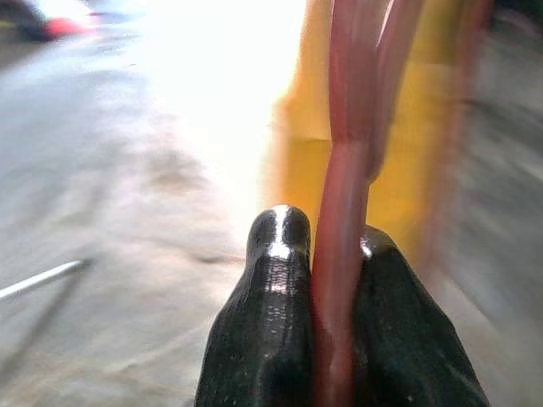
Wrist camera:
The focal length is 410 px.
* **closer one (the point at 46,240, the point at 508,364):** the point at 508,364
* **the point at 542,371 range from camera:** 784 mm
* **the point at 474,299 camera distance:** 857 mm
* **range to the point at 143,348:** 816 mm
* **camera range to the point at 37,381:** 793 mm
* **the point at 129,313 distance from viewpoint:** 859 mm
